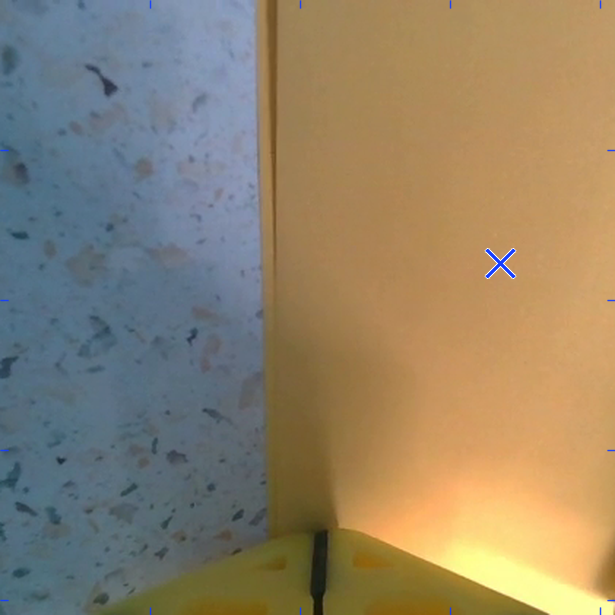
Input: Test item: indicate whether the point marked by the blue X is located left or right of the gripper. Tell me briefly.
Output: The answer is right.
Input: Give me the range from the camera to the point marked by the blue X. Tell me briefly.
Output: Estimated at 7.9 centimeters.
